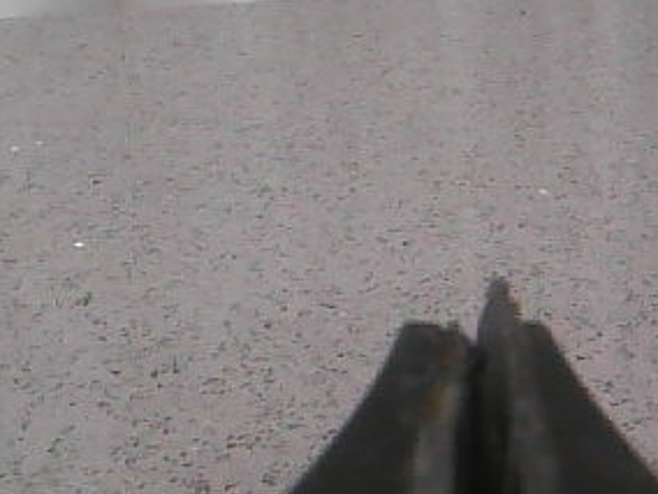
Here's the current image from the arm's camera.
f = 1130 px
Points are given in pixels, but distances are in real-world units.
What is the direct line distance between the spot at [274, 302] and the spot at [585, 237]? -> about 13.1 cm
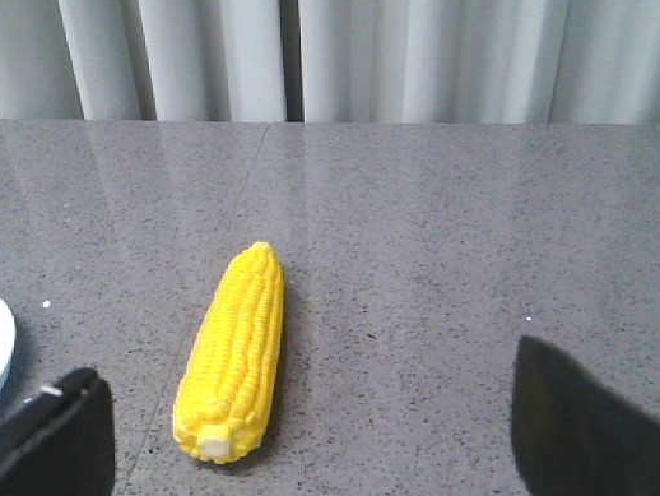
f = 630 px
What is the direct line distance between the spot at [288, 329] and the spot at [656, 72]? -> about 50.1 cm
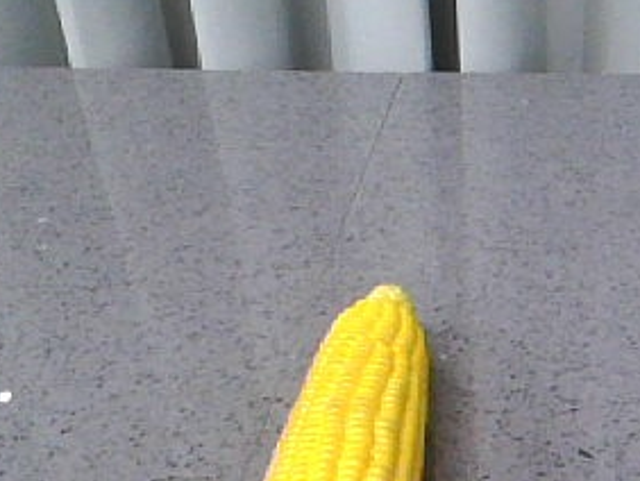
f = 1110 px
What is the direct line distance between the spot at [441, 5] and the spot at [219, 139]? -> about 18.3 cm
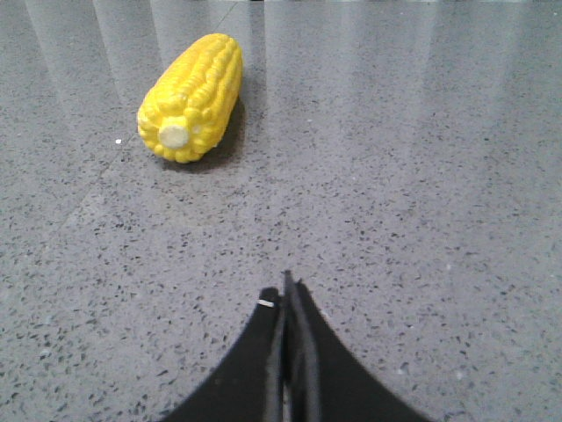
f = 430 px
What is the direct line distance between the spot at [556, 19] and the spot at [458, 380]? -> about 54.3 cm
